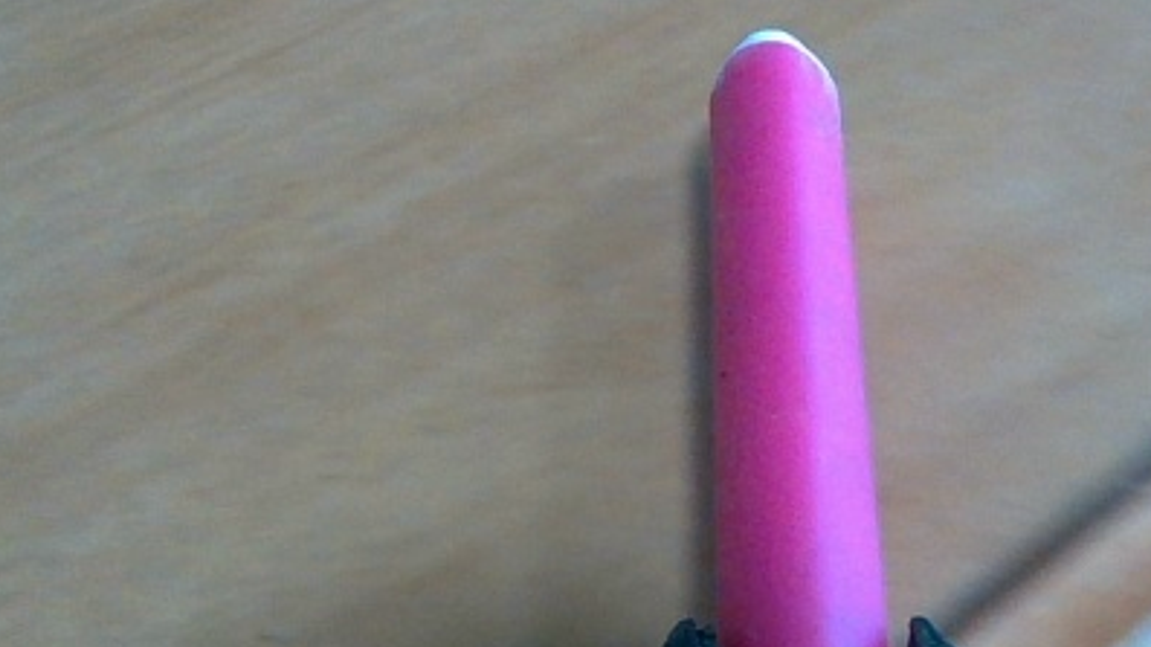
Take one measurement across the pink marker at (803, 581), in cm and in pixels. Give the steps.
Physical size ≈ 1.4 cm
Endpoints: (716, 586), (881, 578)
Size in pixels = √((881 − 716)² + (586 − 578)²) = 165 px
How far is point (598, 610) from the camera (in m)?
0.119
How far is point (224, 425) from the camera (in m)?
0.134
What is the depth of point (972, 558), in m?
0.122
